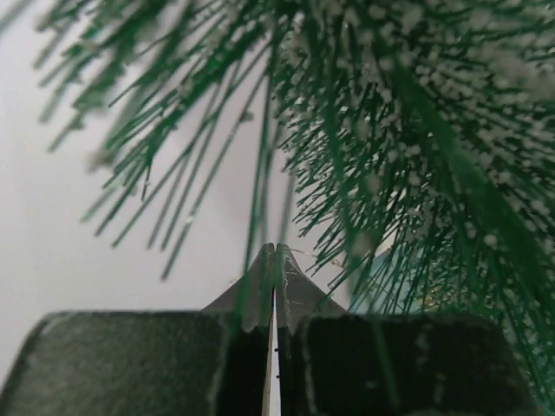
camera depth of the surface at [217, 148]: 0.582 meters
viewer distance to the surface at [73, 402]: 0.029 meters
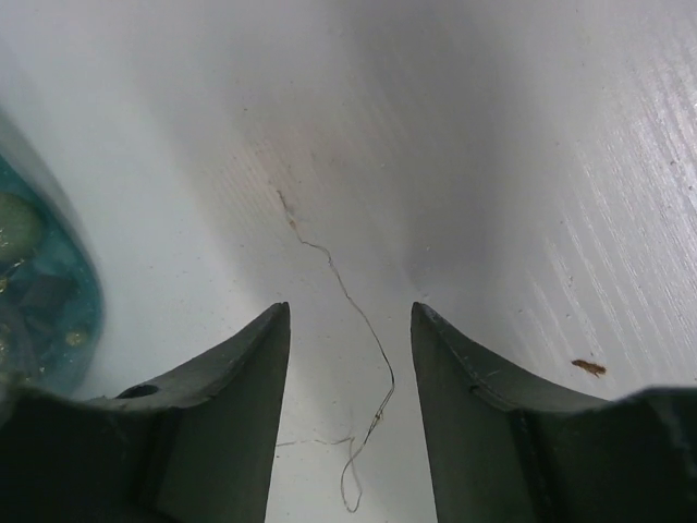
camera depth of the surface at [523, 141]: 0.127 meters
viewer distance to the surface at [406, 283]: 0.162 meters
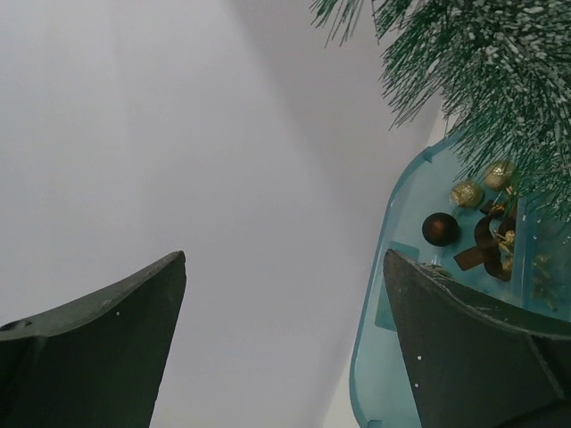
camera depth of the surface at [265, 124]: 0.644 meters
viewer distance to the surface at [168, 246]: 0.621 meters
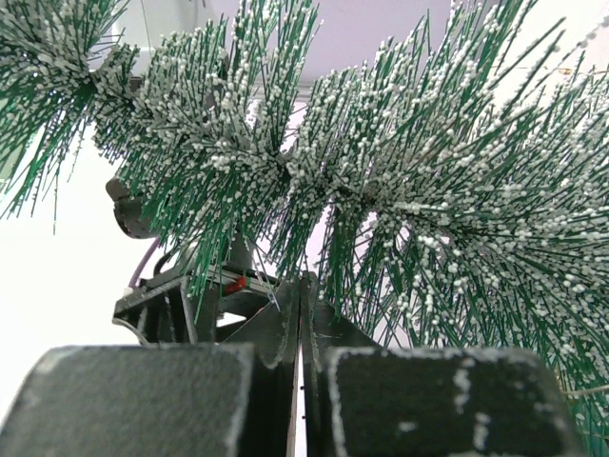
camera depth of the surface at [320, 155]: 0.124 meters
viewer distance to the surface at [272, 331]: 0.084 meters
